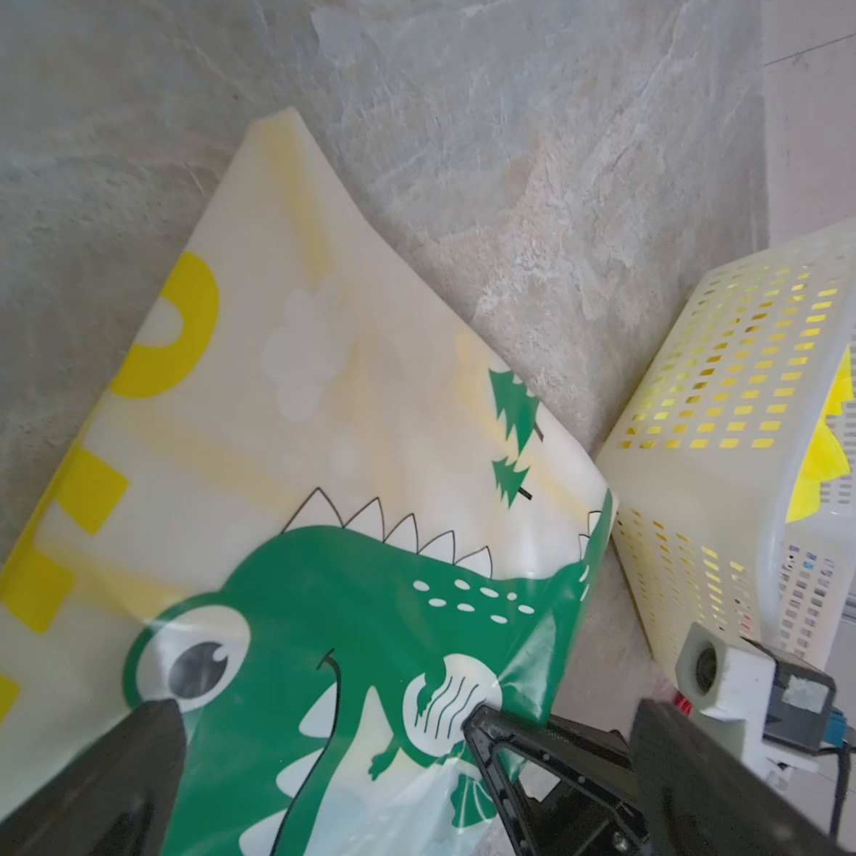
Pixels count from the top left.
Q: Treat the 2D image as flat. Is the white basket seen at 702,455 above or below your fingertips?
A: above
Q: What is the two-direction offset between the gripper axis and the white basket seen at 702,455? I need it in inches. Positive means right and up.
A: (+5.4, -1.0)
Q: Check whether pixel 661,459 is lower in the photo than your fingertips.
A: no
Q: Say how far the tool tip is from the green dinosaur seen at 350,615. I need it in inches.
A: 2.7
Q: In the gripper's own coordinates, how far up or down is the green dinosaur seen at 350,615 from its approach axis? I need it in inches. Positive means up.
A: -1.3
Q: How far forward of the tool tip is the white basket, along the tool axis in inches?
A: 5.6
